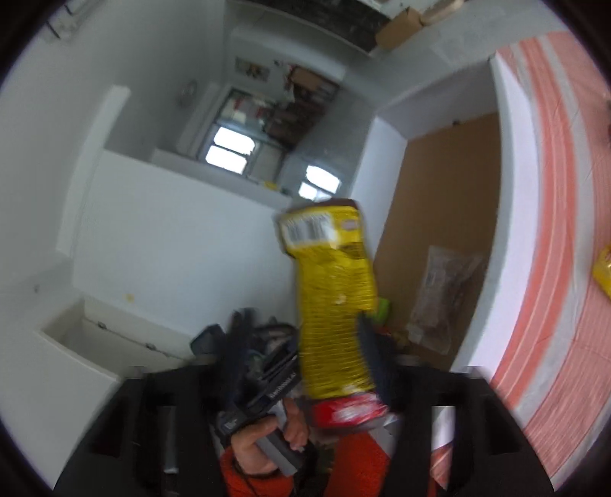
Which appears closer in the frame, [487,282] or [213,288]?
[487,282]

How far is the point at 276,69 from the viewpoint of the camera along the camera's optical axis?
3.35 m

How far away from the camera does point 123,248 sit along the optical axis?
1844mm

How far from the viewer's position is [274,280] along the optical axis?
2328mm

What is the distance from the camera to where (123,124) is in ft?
6.35

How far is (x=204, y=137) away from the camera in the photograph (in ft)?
13.95

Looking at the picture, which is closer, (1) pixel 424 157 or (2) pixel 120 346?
(1) pixel 424 157

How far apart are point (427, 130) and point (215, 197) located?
1.99 m

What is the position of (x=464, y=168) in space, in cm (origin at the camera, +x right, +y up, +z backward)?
(23.8, 12.5, -27.2)

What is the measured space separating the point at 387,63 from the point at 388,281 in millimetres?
2757

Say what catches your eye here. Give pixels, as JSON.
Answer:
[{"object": "tall yellow packet", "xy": [336, 306]}]

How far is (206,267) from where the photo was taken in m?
2.11

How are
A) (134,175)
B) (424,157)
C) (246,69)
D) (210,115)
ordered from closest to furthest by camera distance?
(424,157), (134,175), (246,69), (210,115)

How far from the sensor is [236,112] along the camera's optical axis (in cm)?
434.4

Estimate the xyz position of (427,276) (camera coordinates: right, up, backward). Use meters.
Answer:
(0.172, -0.032, -0.293)

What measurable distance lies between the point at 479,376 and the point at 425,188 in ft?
1.14

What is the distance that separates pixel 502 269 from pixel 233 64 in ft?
17.20

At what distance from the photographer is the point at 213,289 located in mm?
2163
